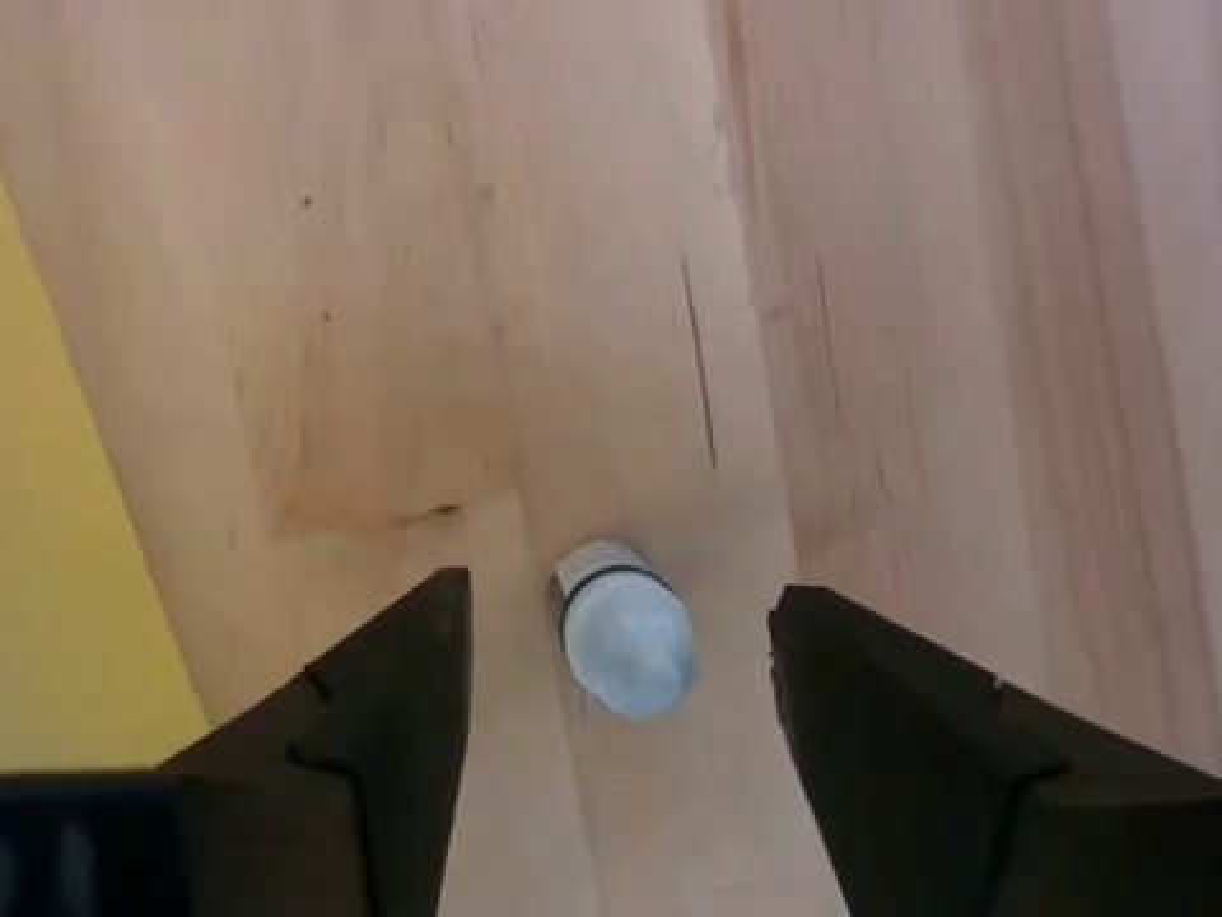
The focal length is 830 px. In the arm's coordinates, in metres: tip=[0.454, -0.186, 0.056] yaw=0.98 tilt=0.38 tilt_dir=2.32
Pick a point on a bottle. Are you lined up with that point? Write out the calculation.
Bottle: at (627, 622)
Where the gripper would land: (631, 610)
Error right in the picture: about -0.001 m
Error up in the picture: about -0.002 m
Picture right, in the arm's axes = (cos(yaw), sin(yaw)) = (cos(0.98), sin(0.98)) = (0.557, 0.830)
Picture up, in the arm's axes = (-sin(yaw), cos(yaw)) = (-0.830, 0.557)
Move = error right * picture right + error up * picture up = -0.001 * (0.557, 0.830) + (-0.002) * (-0.830, 0.557) = (0.001, -0.002) m
Target = tip + move = (0.454, -0.186) + (0.001, -0.002) = (0.455, -0.188) m
Length of the move = sqrt(0.001^2 + (-0.002)^2) = 0.002 m
Lined up (within 0.02 m)? 0.002 < 0.02, so yes
